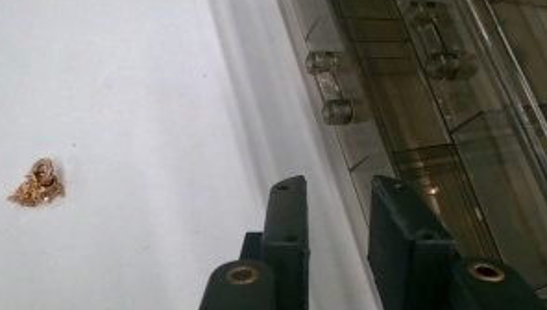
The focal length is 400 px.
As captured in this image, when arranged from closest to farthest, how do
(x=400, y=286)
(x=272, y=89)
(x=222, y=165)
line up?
(x=400, y=286) < (x=222, y=165) < (x=272, y=89)

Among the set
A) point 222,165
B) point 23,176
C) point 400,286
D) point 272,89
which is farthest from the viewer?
point 272,89

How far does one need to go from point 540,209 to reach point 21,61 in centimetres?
22.8

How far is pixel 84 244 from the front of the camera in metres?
0.173

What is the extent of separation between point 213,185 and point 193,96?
1.98 inches

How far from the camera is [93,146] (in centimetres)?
19.1

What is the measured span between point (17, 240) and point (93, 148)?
0.049 metres

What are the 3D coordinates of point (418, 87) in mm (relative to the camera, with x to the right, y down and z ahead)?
(65, -30, 178)

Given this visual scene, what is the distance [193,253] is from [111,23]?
0.128 m

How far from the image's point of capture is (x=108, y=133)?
196 millimetres

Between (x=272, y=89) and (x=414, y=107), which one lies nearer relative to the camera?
(x=414, y=107)

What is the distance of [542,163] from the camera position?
13.1 centimetres

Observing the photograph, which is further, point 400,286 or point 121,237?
point 121,237

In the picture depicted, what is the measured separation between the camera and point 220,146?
0.211 m

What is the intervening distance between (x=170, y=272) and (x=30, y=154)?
0.079 m

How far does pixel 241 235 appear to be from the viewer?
0.638 feet

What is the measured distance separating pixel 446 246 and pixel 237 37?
0.651 ft

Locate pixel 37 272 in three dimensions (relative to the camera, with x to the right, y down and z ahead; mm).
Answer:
(-94, 47, 164)

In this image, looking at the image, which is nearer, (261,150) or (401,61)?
(401,61)

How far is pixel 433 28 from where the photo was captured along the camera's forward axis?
164mm

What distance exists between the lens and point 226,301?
0.201 ft

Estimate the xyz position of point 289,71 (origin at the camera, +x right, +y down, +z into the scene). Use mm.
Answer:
(10, -50, 243)

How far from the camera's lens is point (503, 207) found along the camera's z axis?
0.146 meters
